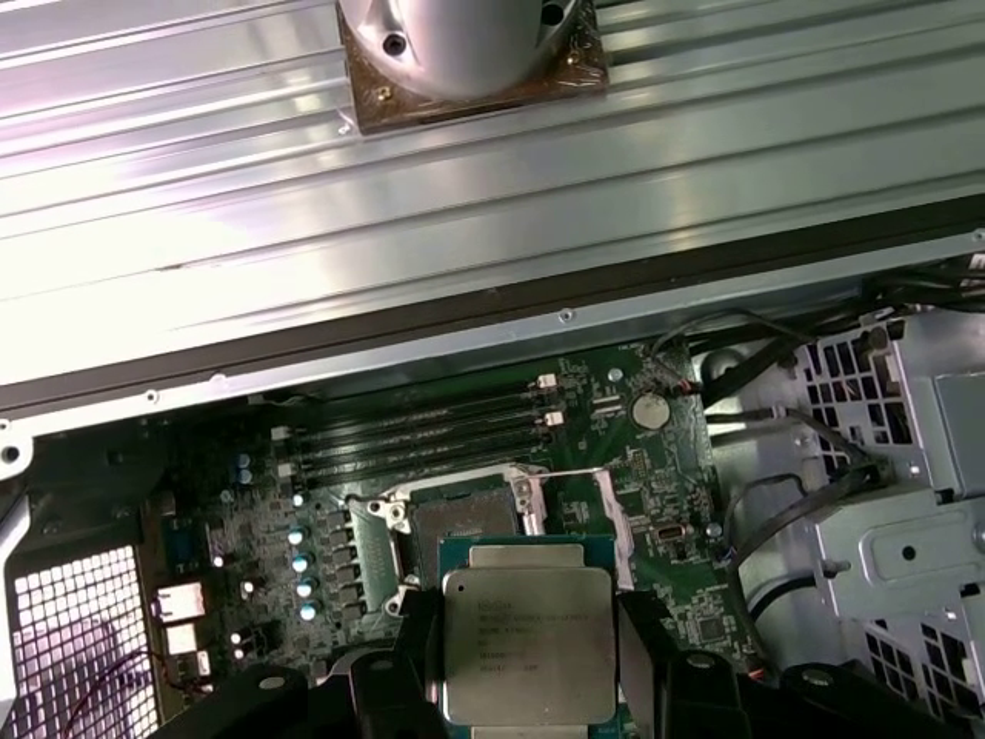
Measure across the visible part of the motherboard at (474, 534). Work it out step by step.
Real size ~ 30.2 cm
Edge pixels: (169, 577), (720, 501)
Size in pixels = sqrt((720 - 169)**2 + (577 - 501)**2) = 556 px
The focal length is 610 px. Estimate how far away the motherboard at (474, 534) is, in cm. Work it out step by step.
Distance from the camera = focal length * real size / size in pixels = 610 * 30.2 / 556 = 33.1 cm
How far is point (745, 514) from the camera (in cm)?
34.5
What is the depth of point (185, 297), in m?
0.379
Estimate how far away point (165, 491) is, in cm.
31.8
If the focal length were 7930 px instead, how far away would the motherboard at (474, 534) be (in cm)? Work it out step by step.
Distance from the camera = focal length * real size / size in pixels = 7930 * 30.2 / 556 = 430.7 cm
